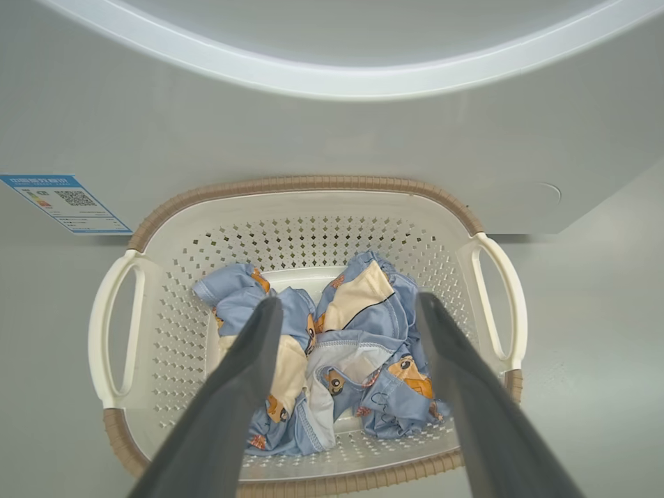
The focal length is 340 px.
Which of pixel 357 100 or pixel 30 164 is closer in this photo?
pixel 357 100

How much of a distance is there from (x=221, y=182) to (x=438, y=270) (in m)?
0.216

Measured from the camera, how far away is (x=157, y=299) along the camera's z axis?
0.281m

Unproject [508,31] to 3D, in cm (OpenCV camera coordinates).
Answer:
(10.9, -13.4, 20.9)

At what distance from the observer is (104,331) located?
21.9cm

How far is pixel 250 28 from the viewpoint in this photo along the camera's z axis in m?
0.203

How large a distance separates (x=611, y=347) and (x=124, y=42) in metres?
0.561

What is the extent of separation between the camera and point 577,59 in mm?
207

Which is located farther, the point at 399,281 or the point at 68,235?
the point at 68,235

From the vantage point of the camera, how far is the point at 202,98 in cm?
22.5

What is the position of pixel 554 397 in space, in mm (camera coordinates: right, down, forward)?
(255, 170, 372)

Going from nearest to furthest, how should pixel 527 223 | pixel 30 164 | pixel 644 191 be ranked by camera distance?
pixel 30 164 < pixel 527 223 < pixel 644 191

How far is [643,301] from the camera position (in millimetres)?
435

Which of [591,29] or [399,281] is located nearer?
[591,29]

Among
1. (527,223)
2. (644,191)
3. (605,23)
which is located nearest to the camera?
(605,23)

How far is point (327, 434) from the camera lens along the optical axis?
0.955ft

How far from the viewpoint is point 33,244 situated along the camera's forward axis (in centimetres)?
40.5

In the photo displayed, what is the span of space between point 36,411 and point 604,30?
1.835 feet

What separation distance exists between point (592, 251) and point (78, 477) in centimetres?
66.0

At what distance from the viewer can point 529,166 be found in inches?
11.72

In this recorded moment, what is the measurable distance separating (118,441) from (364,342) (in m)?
0.189

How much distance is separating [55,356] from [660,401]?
69.2 centimetres

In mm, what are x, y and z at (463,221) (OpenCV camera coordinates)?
(114, -23, 295)
